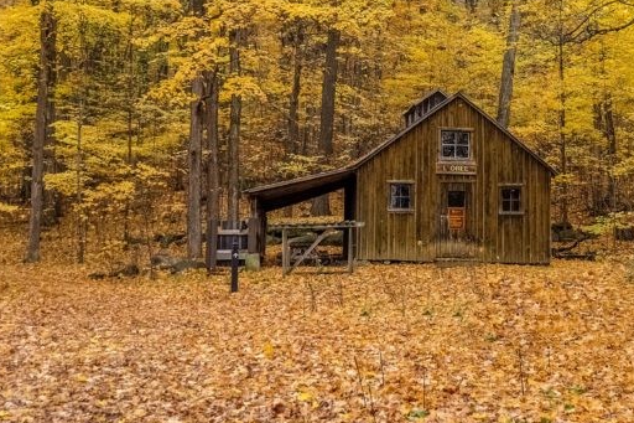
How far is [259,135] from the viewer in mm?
33007

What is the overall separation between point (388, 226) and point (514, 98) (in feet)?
30.5

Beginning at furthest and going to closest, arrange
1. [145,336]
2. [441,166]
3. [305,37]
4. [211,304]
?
[305,37] → [441,166] → [211,304] → [145,336]

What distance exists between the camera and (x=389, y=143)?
19433 mm

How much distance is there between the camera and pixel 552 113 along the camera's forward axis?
2418cm

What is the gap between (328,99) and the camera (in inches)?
983

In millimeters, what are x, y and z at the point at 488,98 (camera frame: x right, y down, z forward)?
(7472, -4913, 28182)

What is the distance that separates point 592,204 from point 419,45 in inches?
392

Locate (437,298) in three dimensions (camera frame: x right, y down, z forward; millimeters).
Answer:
(2430, 1717, 13379)

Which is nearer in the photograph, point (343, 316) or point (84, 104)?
point (343, 316)

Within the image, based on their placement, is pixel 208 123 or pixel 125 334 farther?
pixel 208 123

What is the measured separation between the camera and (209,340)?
10962 millimetres

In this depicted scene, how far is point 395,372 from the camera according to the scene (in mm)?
8454

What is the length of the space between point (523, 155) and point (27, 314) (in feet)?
43.7

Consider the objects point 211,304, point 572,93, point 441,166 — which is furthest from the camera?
point 572,93

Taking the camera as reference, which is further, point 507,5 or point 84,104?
point 84,104

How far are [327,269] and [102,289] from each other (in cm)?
535

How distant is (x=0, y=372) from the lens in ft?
29.9

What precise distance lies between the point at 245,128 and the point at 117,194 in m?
10.5

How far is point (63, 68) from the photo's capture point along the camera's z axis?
27.6 meters

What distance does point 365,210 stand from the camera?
1971cm

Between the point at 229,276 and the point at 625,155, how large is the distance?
16123 mm

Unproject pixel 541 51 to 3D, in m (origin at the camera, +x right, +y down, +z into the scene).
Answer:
(8.91, -6.34, 25.13)
